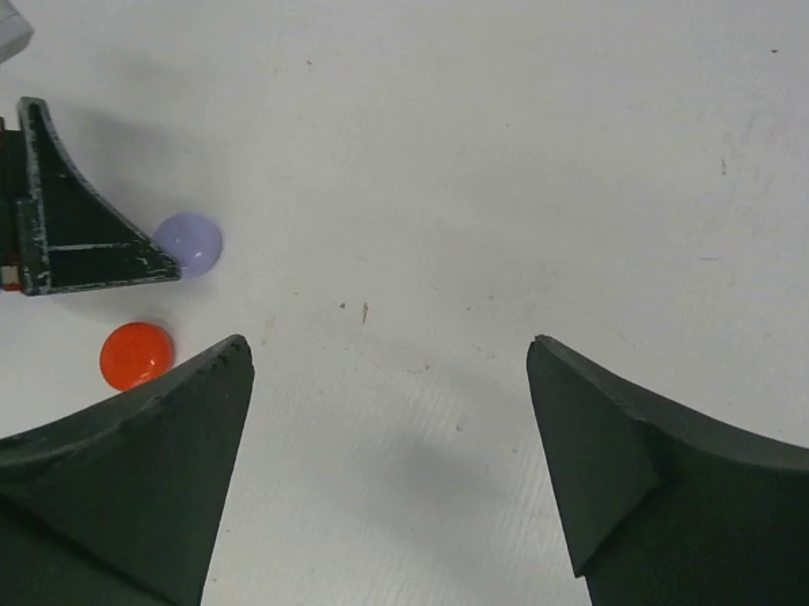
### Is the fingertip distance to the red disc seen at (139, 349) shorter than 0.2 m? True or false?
false

